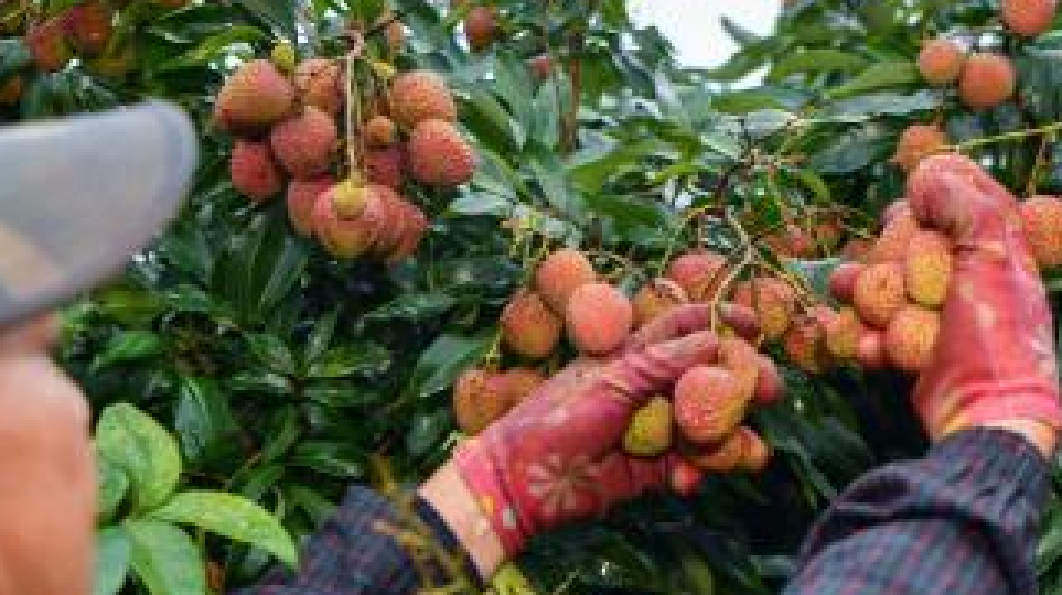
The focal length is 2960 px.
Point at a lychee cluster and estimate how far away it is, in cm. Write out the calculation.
Location: (610, 325)
Opposite edges: (501, 335), (782, 381)
Size in the image = sqrt((782 - 501)**2 + (381 - 335)**2) = 285 px
Physical size ~ 13.1 cm
Depth = focal length * physical size / size in the image = 2960 * 13.1 / 285 = 136.1 cm
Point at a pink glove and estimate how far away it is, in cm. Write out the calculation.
Location: (583, 431)
Opposite edges: (464, 537), (729, 305)
Size in the image = sqrt((729 - 464)**2 + (537 - 305)**2) = 352 px
Physical size ~ 15.5 cm
Depth = focal length * physical size / size in the image = 2960 * 15.5 / 352 = 130.3 cm
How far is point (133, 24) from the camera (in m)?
1.602
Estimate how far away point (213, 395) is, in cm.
149.0
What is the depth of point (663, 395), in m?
1.322
